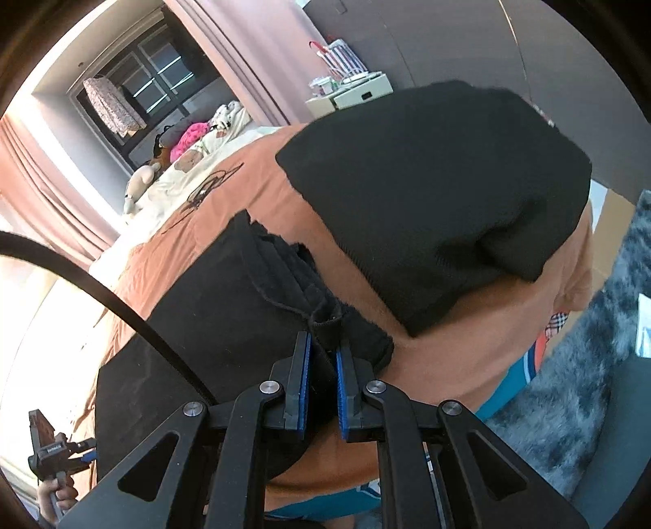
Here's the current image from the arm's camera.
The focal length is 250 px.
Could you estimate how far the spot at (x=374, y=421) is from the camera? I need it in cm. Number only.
6.8
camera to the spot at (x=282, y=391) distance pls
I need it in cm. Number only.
7.6
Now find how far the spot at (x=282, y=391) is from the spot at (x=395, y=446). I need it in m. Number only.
0.039
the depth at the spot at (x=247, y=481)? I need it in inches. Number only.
1.6
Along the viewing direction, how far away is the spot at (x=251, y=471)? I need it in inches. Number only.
1.8
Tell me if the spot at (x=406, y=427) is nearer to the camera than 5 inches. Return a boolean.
True
